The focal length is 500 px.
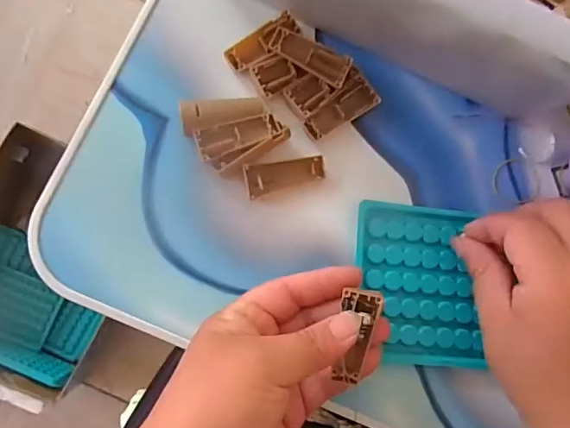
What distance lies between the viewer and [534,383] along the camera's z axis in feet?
0.801

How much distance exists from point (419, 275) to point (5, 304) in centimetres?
63.7

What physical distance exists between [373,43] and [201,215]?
6.12 inches

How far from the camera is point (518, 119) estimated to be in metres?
0.340

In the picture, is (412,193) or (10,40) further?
(10,40)

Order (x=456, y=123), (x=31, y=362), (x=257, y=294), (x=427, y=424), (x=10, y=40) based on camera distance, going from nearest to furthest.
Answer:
(x=257, y=294)
(x=427, y=424)
(x=456, y=123)
(x=31, y=362)
(x=10, y=40)

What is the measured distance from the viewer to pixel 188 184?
11.81 inches

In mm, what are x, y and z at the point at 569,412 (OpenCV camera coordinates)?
(134, 94, 234)

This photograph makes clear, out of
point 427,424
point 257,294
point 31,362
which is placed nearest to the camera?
point 257,294

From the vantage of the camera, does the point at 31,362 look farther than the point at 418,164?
Yes

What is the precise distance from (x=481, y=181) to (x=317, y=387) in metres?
0.169

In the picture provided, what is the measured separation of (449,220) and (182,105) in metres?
0.178

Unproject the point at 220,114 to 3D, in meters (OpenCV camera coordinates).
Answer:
(-0.039, -0.060, 0.298)

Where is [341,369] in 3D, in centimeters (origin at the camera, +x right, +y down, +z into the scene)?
(3.0, 8.3, 26.4)

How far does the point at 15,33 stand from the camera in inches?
32.20

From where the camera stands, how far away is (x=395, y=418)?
0.967ft

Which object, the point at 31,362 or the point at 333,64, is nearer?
the point at 333,64

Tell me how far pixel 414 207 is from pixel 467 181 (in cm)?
4.3

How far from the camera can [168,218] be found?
29.4 cm

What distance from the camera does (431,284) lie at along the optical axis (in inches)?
12.04

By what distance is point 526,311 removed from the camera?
0.241m

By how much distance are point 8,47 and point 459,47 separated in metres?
0.789

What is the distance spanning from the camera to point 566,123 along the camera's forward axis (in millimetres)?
327
